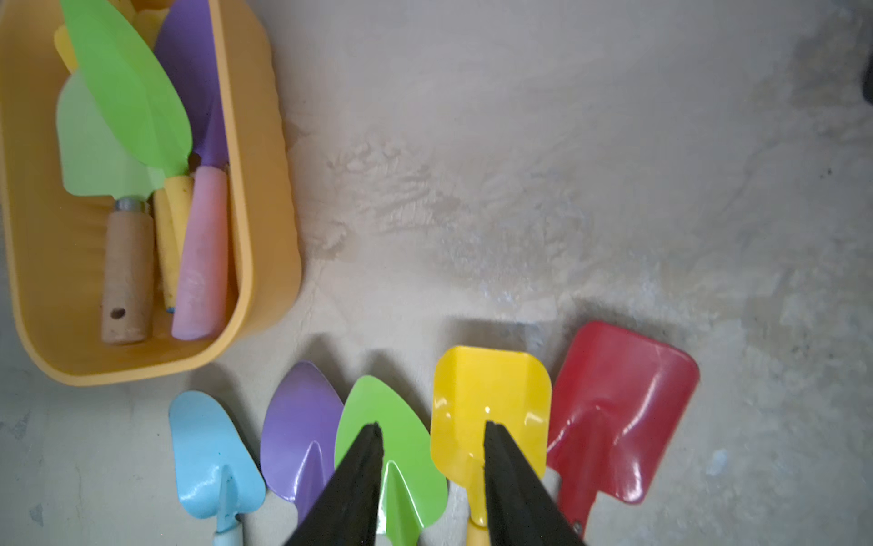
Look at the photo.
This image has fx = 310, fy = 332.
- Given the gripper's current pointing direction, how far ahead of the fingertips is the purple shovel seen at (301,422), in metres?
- Around 0.083 metres forward.
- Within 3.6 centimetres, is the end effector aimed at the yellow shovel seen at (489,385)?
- Nope.
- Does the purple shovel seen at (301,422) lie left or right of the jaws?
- Left for the purple shovel seen at (301,422).
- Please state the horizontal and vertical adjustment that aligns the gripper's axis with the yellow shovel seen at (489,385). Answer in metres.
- Move 0.034 metres right and 0.053 metres down.
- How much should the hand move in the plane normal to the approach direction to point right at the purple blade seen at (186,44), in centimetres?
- You'd move 16.4 centimetres left and 12.2 centimetres up.
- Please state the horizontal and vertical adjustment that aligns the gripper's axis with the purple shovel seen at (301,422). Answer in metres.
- Shift 0.091 metres left and 0.095 metres down.
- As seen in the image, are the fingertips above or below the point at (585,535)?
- The fingertips appear above the point at (585,535) in the image.
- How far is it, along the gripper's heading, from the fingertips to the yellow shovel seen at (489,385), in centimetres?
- About 7.4 centimetres along the axis.
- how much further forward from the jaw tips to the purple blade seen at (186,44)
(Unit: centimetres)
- Approx. 18.0 centimetres.
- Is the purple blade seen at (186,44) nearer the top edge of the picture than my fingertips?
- Yep.
